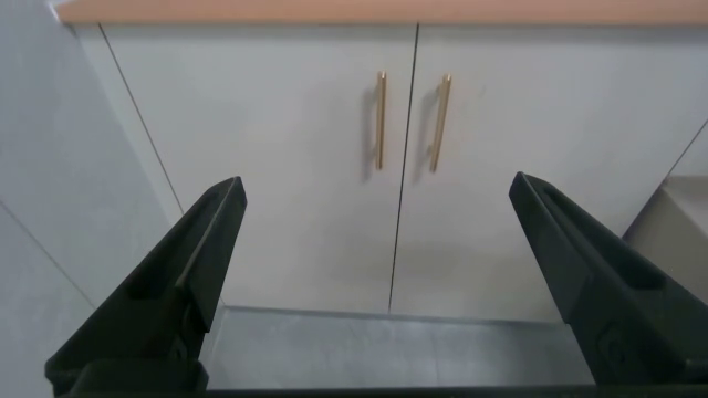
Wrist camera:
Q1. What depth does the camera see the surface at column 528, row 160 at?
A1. 55.4 cm.

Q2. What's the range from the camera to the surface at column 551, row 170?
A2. 56.4 cm.

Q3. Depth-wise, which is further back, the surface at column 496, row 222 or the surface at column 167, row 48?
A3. The surface at column 496, row 222.

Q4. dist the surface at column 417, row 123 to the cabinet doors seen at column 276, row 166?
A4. 23.8 cm.

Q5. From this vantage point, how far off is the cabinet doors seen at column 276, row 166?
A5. 59.8 cm.

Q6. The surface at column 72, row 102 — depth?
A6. 47.1 cm.

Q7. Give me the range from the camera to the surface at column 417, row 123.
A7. 52.4 cm.

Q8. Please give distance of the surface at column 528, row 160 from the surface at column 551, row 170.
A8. 4.5 cm.

